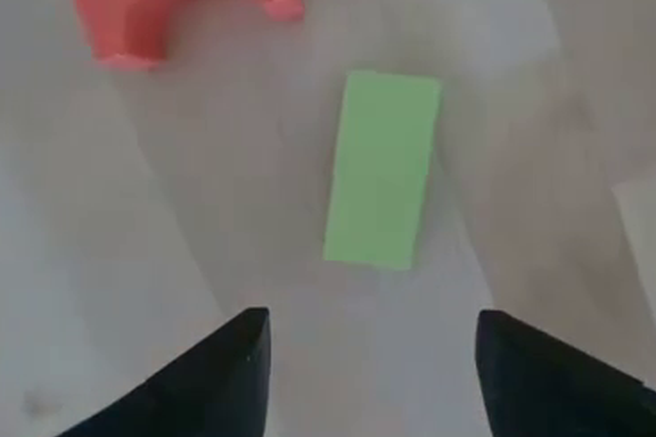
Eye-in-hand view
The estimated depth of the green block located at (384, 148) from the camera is 17.9 cm.
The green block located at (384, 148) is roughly 2.8 cm across.
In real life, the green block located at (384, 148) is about 5.9 cm long.
